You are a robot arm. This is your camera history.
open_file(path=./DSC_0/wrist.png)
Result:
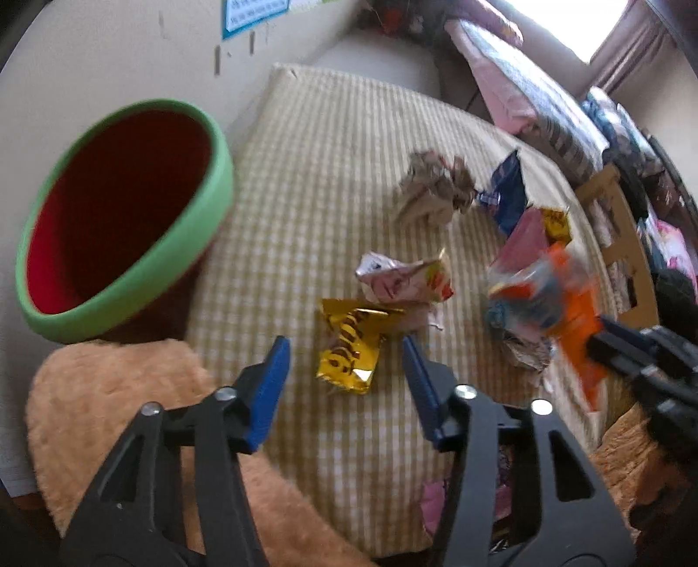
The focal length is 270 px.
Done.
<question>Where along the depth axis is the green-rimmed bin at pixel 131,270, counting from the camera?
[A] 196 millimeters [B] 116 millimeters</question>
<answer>[B] 116 millimeters</answer>
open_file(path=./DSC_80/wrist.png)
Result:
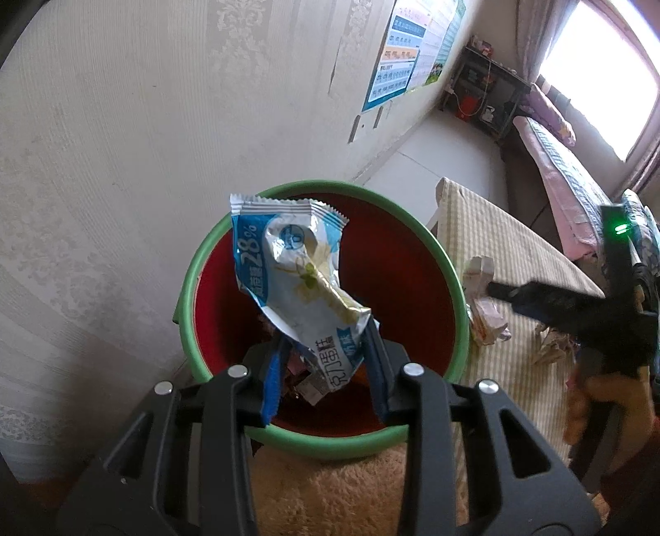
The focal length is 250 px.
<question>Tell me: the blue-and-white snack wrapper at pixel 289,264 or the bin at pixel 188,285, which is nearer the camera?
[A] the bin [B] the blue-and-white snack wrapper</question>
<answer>[B] the blue-and-white snack wrapper</answer>
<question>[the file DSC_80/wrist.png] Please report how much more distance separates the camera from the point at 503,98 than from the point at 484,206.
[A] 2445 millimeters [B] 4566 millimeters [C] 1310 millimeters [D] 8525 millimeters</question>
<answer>[C] 1310 millimeters</answer>
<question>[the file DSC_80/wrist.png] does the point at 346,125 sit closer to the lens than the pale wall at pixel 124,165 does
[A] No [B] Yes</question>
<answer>[A] No</answer>
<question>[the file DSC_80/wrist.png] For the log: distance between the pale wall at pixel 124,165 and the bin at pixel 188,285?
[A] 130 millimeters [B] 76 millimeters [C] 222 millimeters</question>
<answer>[A] 130 millimeters</answer>
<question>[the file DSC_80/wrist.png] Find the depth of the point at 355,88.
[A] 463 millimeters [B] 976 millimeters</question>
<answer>[A] 463 millimeters</answer>
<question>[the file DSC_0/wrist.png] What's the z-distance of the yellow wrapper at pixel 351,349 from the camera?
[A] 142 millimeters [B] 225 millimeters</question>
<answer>[A] 142 millimeters</answer>
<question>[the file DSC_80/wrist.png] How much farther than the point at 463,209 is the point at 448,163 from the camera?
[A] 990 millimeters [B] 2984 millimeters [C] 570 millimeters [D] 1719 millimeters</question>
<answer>[A] 990 millimeters</answer>
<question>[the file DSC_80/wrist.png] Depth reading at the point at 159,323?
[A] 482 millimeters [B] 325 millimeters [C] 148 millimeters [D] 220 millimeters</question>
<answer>[B] 325 millimeters</answer>
